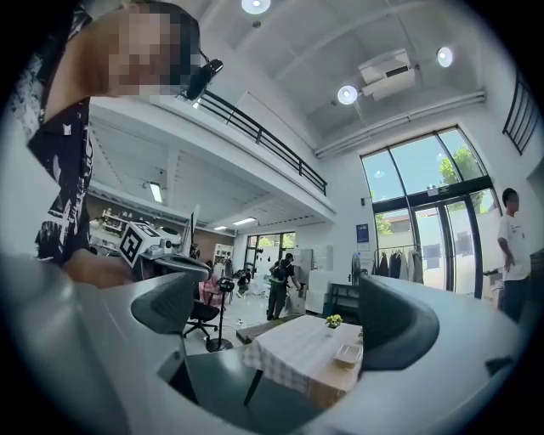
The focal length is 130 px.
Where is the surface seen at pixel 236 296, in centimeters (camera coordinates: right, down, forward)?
(-129.9, 296.4, 417.2)

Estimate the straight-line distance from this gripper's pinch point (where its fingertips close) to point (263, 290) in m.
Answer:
5.378

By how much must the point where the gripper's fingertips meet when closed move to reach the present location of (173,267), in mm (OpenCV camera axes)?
(-169, 40, 82)

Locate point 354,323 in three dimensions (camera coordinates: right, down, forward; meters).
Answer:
(1.620, 2.143, 1.838)

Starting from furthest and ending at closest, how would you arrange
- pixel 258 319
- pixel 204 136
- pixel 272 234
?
1. pixel 272 234
2. pixel 258 319
3. pixel 204 136

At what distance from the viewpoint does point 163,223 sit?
15.965 ft

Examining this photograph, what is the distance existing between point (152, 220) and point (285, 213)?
5.893 m

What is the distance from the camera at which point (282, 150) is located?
2.709 m

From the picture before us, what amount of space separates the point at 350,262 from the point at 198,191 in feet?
14.103

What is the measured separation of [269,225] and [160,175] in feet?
14.102

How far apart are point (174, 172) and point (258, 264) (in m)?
5.003

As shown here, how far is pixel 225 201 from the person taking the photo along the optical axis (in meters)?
3.561

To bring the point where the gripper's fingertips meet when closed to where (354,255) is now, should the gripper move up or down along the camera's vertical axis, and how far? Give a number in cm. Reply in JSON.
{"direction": "down", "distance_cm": 75.3}

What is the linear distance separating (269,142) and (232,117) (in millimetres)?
887

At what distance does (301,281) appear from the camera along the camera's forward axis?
3250 millimetres

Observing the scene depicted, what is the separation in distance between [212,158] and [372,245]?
369.4 centimetres

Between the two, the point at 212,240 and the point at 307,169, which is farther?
the point at 212,240

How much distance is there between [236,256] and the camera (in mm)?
6457

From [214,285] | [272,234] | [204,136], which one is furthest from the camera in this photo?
[272,234]

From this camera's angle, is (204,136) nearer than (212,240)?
Yes

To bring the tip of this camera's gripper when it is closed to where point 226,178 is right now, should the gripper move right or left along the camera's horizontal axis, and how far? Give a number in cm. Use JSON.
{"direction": "left", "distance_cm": 91.6}

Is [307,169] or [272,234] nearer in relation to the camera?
[307,169]

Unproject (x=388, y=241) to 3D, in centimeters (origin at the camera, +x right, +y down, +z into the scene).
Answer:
(289.9, 66.3, 254.6)

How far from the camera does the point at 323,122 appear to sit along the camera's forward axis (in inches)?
155.02

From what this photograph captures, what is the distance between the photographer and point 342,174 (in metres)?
3.718

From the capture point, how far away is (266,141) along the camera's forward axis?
99.05 inches

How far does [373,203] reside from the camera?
302.4cm
